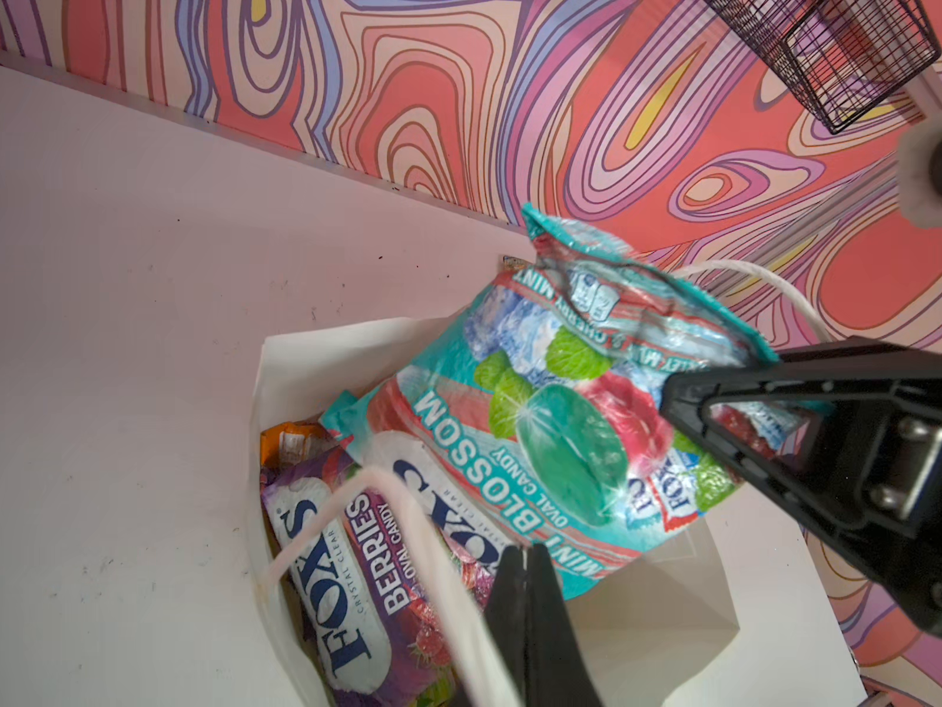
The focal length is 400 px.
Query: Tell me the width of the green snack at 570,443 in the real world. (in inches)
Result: 1.4
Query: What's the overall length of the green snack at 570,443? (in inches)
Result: 1.9
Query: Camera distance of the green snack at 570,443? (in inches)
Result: 6.0
